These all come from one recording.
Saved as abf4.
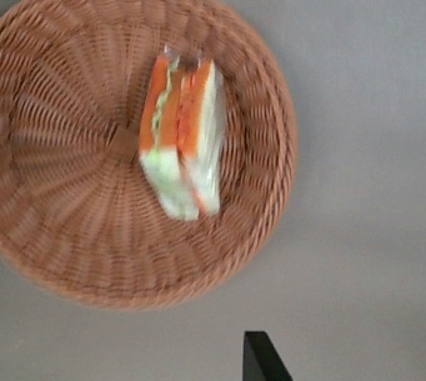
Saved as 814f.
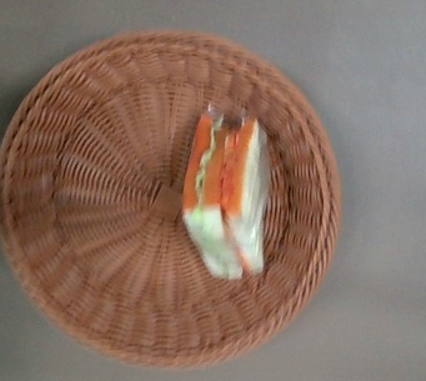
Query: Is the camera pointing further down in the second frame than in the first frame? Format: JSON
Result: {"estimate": "no"}
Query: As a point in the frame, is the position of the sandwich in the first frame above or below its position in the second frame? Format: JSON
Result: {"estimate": "above"}
